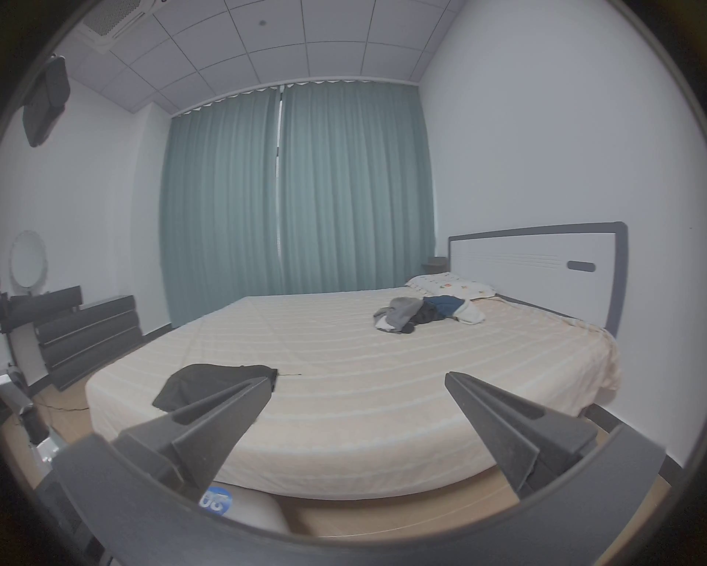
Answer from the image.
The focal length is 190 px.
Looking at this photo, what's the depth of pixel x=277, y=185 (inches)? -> roughly 70.0 inches
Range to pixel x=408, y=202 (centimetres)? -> roughly 192.9 centimetres
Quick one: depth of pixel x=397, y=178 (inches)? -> roughly 73.8 inches
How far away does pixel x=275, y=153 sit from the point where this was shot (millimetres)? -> roughly 1715 millimetres
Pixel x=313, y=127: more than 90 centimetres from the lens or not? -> yep
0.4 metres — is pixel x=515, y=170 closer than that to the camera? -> nope
